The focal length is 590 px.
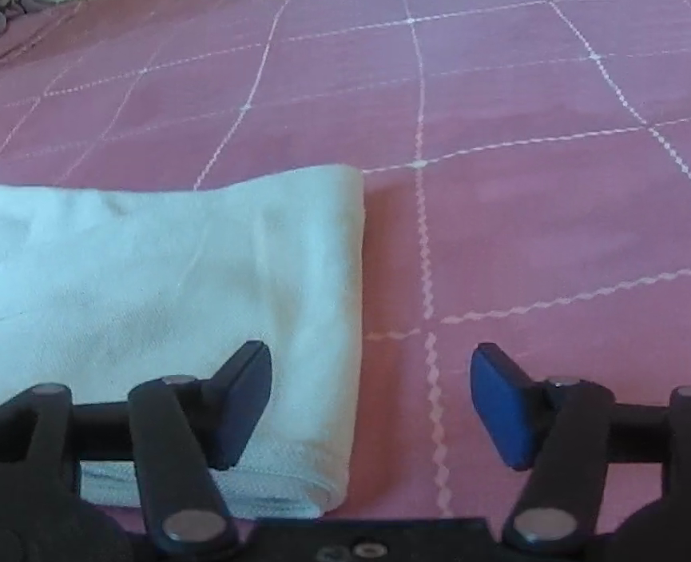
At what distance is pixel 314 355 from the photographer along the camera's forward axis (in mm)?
227

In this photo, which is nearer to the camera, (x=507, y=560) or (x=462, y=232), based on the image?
(x=507, y=560)

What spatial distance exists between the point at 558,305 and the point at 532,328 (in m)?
0.02

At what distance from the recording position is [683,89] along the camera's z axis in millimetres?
361

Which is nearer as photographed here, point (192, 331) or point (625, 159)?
point (192, 331)

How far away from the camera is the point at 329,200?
311 mm

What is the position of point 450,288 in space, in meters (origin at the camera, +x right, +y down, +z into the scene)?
(0.045, 0.003, 0.254)

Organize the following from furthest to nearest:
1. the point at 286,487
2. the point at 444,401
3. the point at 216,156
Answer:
the point at 216,156, the point at 444,401, the point at 286,487

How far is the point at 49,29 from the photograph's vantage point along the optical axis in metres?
1.20

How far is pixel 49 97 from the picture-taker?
640mm

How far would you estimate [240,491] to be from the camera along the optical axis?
0.18 metres

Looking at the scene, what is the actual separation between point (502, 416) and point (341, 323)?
5.18 inches

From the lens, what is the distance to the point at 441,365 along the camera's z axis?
219 mm

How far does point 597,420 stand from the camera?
83mm

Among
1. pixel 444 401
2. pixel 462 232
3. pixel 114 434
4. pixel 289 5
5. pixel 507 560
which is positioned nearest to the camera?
pixel 507 560

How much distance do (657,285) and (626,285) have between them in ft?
0.04

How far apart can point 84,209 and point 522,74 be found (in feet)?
1.10

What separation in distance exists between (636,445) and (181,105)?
51.5 centimetres

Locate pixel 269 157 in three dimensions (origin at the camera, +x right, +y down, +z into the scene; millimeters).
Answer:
(-53, -84, 403)

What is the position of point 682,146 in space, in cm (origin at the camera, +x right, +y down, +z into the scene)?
(19.8, -7.5, 30.2)

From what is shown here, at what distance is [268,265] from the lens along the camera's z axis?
11.06 inches

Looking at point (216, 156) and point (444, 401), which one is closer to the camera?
point (444, 401)

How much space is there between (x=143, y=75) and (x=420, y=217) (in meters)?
0.45
